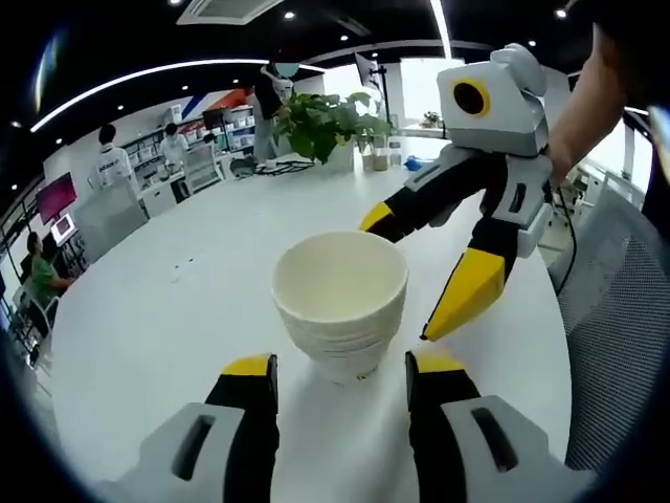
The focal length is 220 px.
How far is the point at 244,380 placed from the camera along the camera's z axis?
2.83 inches

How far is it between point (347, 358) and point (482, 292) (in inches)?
2.98

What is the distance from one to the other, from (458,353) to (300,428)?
0.506ft

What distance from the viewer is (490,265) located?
0.087 meters

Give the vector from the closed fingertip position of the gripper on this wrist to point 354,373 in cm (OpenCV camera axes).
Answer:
(1.2, 2.9, 0.3)

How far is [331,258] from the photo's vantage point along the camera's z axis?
13.7 centimetres

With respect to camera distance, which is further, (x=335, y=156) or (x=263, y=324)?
(x=335, y=156)

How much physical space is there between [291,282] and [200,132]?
19.221 feet

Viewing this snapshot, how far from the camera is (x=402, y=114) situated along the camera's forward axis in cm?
467.2

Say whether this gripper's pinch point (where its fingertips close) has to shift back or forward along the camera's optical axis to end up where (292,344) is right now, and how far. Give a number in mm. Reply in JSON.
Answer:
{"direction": "forward", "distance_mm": 81}

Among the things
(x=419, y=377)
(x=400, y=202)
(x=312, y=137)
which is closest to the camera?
(x=419, y=377)

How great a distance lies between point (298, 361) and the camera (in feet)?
0.618

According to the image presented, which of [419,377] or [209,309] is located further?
[209,309]

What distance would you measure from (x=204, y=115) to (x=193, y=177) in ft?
5.024

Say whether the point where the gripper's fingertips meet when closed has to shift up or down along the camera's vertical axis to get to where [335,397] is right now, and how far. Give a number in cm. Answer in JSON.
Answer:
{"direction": "down", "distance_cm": 7.2}

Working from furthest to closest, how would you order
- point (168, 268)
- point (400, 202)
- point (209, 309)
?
point (168, 268) → point (209, 309) → point (400, 202)

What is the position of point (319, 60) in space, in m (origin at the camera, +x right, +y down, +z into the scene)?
(-0.522, -4.858, 4.087)

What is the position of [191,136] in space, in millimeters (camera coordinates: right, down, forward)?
(-3527, -2684, 3836)

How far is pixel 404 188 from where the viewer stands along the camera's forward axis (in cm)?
15.9

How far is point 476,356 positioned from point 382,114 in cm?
218.1

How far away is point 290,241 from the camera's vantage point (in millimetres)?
373

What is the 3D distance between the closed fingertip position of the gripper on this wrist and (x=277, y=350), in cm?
10.8

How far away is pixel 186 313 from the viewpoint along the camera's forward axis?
9.64 inches

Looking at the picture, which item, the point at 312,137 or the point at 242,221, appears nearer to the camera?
the point at 242,221

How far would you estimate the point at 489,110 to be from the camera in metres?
0.095

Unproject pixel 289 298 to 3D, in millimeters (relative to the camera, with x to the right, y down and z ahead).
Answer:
(-26, 25, 111)

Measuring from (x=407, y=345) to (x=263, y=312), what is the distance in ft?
0.540
